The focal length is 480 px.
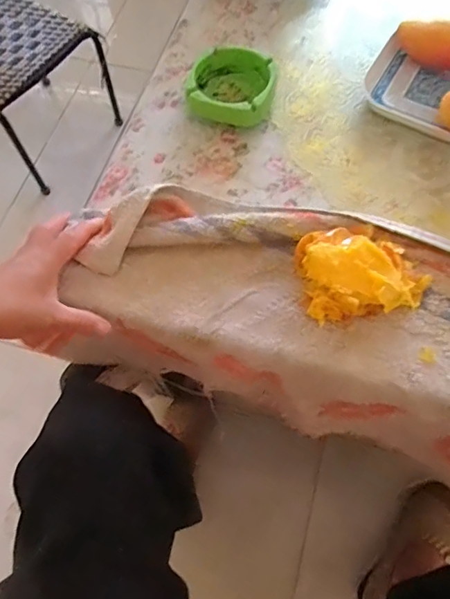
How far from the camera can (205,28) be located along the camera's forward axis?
1.998ft

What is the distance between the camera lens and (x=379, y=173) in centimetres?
50.7

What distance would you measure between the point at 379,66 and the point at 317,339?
347mm

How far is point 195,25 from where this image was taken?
61.1 cm

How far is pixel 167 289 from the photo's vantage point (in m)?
0.449

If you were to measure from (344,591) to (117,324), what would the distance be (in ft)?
2.082

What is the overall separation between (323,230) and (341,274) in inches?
2.26

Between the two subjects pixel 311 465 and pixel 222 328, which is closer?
pixel 222 328

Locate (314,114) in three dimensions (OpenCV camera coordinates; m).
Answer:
(0.102, -0.211, 0.543)

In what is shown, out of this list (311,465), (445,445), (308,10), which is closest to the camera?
(445,445)

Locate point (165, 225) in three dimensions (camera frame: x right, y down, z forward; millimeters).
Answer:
(-57, -71, 456)

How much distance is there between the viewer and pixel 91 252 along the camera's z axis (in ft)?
1.487

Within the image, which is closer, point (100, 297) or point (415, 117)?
point (100, 297)

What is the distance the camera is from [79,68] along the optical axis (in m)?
1.353

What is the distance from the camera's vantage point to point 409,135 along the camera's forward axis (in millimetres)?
528

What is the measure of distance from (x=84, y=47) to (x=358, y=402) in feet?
4.424

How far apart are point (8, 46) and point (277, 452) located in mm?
993

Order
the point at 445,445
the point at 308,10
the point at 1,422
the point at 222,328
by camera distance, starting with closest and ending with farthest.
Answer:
the point at 222,328 < the point at 445,445 < the point at 308,10 < the point at 1,422

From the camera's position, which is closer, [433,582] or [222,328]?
[222,328]

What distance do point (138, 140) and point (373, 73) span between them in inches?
11.04

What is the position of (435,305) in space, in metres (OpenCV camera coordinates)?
(0.190, 0.005, 0.431)

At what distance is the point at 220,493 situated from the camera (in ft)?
3.075

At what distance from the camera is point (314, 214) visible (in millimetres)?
462
